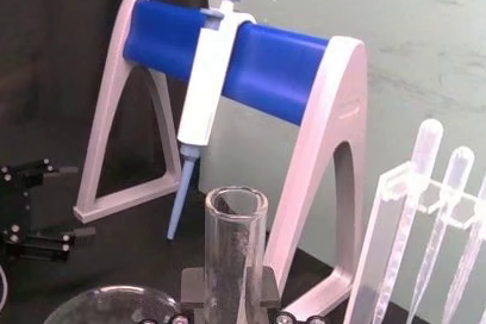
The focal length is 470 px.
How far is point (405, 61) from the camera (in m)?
0.718
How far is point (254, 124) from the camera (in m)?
0.974
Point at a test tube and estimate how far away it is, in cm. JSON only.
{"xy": [236, 209], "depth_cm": 14.0}
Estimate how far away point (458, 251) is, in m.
0.727
